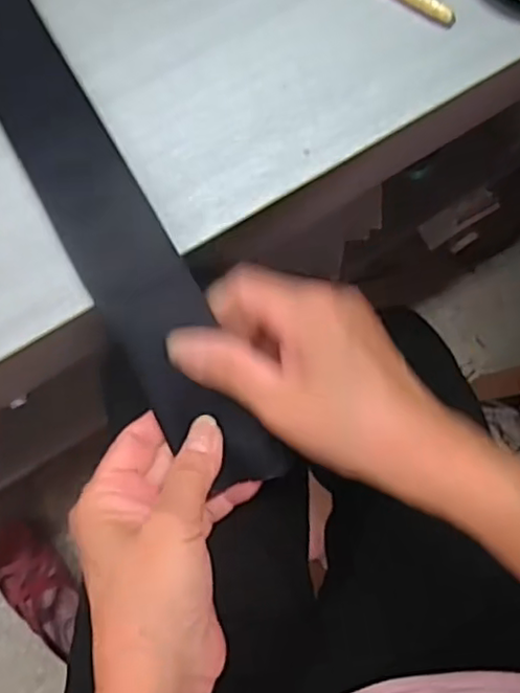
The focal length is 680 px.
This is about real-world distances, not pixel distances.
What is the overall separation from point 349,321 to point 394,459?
0.208 ft

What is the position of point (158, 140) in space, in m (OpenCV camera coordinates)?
(-0.055, -0.111, 0.364)

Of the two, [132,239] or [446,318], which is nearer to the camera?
[132,239]

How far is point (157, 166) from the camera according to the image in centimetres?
36.3

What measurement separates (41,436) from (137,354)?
567mm

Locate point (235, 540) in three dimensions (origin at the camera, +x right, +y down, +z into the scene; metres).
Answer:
(-0.013, 0.106, 0.377)

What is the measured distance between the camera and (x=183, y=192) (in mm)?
366

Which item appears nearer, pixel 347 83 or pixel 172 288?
pixel 172 288

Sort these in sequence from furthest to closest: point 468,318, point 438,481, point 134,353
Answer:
point 468,318, point 134,353, point 438,481

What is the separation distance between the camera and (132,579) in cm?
28.5

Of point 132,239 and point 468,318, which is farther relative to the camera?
point 468,318

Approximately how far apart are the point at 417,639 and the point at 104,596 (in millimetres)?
282

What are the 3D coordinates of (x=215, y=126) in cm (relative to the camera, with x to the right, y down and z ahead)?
(-2.5, -12.1, 37.2)

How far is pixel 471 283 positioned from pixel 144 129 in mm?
891

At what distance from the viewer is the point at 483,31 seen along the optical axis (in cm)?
40.0

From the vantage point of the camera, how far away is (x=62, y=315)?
352mm

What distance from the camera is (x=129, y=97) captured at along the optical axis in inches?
14.34

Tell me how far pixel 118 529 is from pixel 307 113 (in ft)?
0.80

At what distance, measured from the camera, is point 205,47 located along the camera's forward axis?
0.38m

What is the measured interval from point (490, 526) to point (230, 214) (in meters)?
0.20

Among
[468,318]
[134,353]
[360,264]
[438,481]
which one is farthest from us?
[468,318]

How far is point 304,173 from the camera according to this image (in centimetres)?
37.7

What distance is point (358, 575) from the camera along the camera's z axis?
1.687 feet
